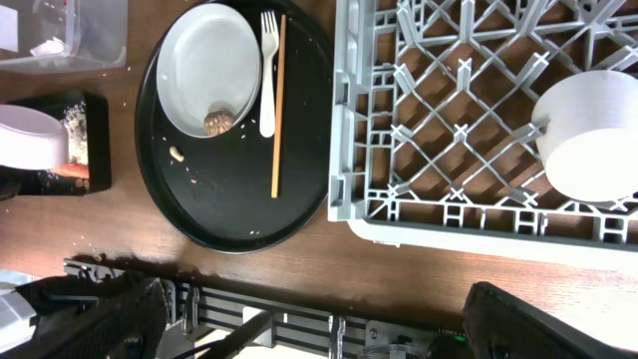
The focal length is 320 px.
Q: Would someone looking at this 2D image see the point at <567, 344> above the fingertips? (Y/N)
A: N.
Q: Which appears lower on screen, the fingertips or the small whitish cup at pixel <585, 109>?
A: The fingertips.
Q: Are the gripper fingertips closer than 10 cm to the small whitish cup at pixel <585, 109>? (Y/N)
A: N.
